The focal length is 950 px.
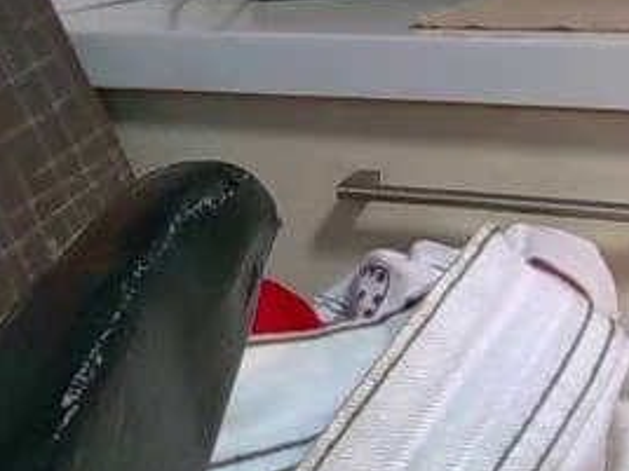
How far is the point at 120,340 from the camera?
7.3 centimetres

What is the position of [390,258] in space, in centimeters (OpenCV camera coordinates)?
(3.3, 1.0, 40.9)

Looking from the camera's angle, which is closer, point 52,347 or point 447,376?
point 52,347

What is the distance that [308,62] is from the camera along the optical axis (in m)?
0.52

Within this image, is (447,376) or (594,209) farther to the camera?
(594,209)

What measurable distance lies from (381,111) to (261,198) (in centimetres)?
42.5

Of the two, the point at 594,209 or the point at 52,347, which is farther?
the point at 594,209

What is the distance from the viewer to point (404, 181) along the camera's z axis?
0.54m

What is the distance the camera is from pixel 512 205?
495mm

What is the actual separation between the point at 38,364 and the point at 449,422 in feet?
0.39

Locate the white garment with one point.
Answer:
[508,465]

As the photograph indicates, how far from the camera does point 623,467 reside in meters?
0.19

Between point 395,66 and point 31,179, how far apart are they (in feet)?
0.65

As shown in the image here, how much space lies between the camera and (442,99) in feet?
1.63

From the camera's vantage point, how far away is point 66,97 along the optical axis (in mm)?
555

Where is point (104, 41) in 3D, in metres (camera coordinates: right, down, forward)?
(-0.121, -0.114, 0.575)

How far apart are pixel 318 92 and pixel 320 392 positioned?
32.7cm

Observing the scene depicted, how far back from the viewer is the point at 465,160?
51.4cm
